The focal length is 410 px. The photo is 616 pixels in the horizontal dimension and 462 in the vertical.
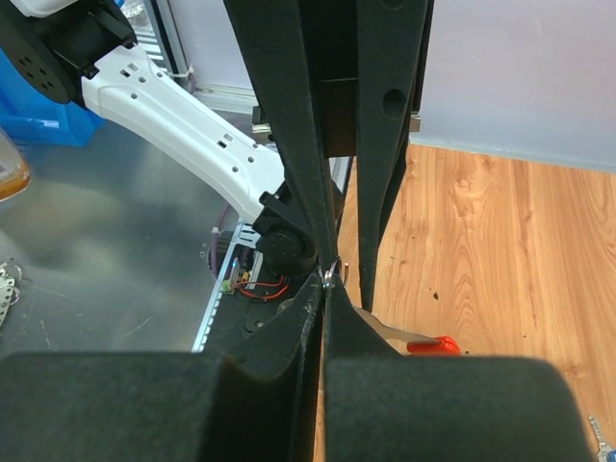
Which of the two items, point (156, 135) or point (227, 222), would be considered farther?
point (227, 222)

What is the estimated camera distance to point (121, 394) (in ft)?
0.107

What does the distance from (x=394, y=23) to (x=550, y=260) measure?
1.656 feet

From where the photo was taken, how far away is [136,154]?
630mm

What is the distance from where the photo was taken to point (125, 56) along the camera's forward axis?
0.389 meters

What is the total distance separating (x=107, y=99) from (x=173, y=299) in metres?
0.230

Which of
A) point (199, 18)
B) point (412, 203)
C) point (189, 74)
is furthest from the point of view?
point (189, 74)

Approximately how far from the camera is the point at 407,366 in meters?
0.032

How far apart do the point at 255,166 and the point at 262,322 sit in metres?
0.182

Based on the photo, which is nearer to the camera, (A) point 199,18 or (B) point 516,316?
(B) point 516,316

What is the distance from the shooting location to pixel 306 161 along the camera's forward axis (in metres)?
0.143

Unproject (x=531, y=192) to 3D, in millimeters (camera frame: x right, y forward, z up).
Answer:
(328, 580, 57)

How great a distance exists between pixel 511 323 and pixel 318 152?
428 millimetres

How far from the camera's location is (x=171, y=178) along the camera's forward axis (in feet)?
1.975

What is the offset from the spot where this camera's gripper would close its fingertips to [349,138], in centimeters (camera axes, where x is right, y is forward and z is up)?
(0.9, 0.6, 5.4)

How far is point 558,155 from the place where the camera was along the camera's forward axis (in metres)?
0.651

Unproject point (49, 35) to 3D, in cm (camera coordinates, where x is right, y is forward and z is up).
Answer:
(-21.0, 35.3, 16.0)

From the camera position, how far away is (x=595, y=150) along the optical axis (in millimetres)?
628

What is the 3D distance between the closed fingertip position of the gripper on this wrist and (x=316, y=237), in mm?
18

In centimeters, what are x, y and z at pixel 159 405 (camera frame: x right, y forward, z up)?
(-1.1, 3.2, -1.3)

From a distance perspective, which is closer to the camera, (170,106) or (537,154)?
(170,106)

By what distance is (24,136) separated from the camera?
2.043ft

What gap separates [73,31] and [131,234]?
0.256m

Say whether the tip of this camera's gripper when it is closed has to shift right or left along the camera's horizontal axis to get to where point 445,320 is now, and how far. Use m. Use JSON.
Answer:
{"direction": "right", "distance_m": 0.156}

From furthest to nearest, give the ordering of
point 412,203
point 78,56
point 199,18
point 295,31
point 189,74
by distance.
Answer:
point 189,74
point 199,18
point 412,203
point 78,56
point 295,31

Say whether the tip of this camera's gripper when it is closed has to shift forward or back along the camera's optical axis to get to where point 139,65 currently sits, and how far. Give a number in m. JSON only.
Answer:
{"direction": "forward", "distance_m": 0.243}

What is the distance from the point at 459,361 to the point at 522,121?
0.697m
